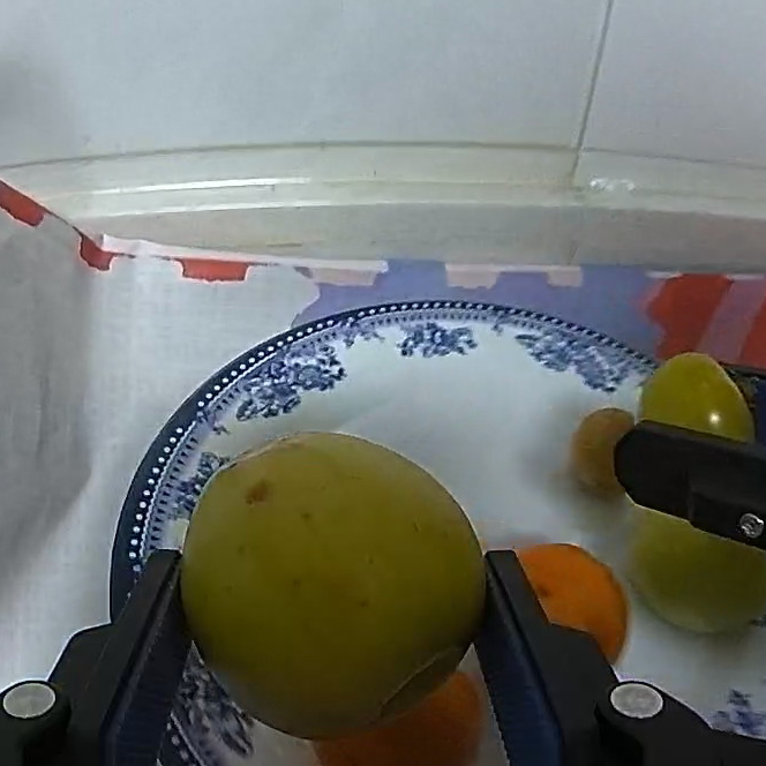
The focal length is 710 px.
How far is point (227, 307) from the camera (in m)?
0.26
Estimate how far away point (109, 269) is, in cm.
24.7
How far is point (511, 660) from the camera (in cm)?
9.0
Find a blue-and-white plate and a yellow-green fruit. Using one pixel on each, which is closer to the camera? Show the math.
Blue-and-white plate: pixel (483, 396), depth ≈ 25.0 cm
Yellow-green fruit: pixel (336, 572), depth ≈ 9.0 cm
Depths: 9.0 < 25.0
Closer: yellow-green fruit
